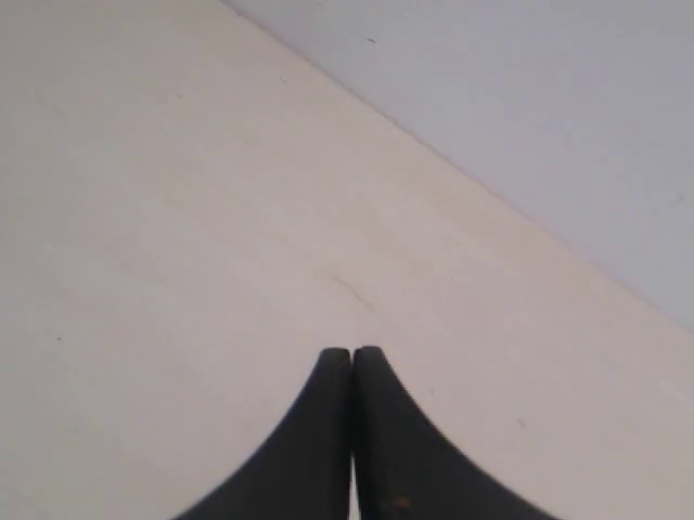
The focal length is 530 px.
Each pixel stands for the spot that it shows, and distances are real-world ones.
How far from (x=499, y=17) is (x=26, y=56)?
0.889 feet

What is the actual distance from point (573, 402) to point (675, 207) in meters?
0.135

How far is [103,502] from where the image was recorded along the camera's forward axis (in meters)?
0.217

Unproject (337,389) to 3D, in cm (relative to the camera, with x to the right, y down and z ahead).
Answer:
(-0.1, 2.7, 9.6)

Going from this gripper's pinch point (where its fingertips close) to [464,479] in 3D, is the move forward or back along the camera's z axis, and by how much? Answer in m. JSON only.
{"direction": "back", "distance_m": 0.051}

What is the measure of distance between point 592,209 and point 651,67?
0.335ft

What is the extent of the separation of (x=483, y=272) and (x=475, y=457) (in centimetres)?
11.9

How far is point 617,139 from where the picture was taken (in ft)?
1.046

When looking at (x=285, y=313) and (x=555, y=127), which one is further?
(x=555, y=127)

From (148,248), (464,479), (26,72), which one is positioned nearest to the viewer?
(464,479)

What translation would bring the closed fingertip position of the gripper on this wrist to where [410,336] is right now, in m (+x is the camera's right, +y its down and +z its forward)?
(0.036, 0.022, 0.190)

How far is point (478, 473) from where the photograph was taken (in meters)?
0.071

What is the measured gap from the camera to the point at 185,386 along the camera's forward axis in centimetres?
25.1

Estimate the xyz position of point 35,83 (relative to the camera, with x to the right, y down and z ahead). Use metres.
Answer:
(-0.175, -0.088, 0.304)

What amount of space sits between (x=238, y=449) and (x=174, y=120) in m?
0.194

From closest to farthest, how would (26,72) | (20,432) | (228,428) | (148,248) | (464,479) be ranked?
1. (464,479)
2. (20,432)
3. (228,428)
4. (148,248)
5. (26,72)

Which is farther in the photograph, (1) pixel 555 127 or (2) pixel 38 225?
(1) pixel 555 127

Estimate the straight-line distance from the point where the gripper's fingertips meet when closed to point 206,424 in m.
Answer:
0.150

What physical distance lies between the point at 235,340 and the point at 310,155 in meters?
0.138

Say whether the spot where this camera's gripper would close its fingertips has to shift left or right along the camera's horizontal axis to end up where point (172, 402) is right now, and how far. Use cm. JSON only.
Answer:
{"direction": "left", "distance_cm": 8.0}

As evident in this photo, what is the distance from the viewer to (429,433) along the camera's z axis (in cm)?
8.2

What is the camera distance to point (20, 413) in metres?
0.222

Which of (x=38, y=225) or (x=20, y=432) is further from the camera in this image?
(x=38, y=225)

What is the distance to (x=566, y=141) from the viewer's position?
335 millimetres

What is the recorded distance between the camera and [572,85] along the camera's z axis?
310 millimetres

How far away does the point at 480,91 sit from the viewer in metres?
0.338

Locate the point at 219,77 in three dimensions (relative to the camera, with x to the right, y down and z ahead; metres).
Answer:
(-0.084, -0.108, 0.358)
